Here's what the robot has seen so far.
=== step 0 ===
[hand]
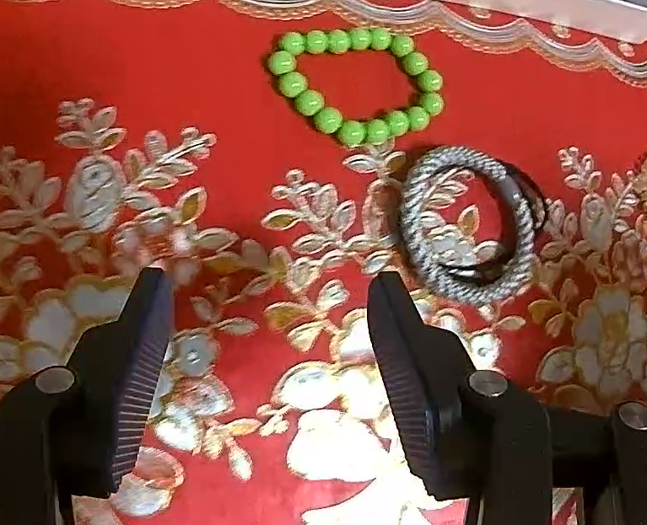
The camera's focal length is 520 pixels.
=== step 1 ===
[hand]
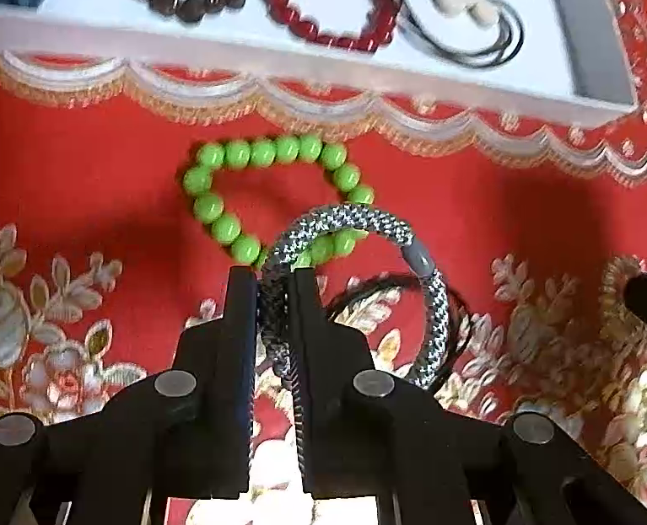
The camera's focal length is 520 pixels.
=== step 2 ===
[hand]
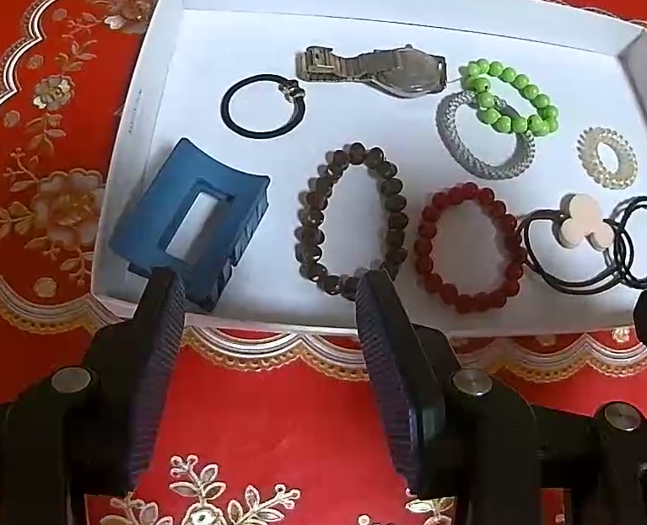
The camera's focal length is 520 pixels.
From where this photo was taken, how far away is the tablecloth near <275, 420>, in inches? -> Around 8.8 inches.
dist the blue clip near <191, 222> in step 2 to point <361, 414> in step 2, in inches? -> Just about 4.8 inches.
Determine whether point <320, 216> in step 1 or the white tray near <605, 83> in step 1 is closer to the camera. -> Point <320, 216> in step 1 is closest.
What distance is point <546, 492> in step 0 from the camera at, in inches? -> Looks like 2.4 inches.
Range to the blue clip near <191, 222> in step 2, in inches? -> It's 9.7 inches away.
